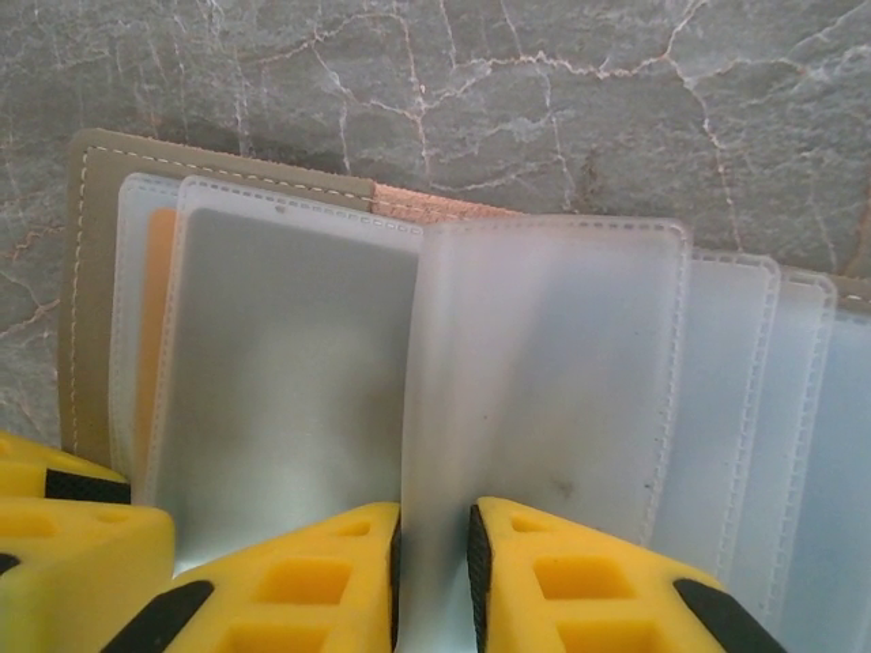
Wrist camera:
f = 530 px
How far is it, along the gripper's heading, from the fingertips to the orange strip at (161, 313)? 0.8 inches or so.
What left-right and up-down translation of the end effector aligns it with the orange strip at (161, 313), leaving depth alone? Move 2.1 inches to the left and 1.2 inches up to align with the orange strip at (161, 313).
does the tool need to go right to center on the raised translucent sleeve at (545, 367) Yes.
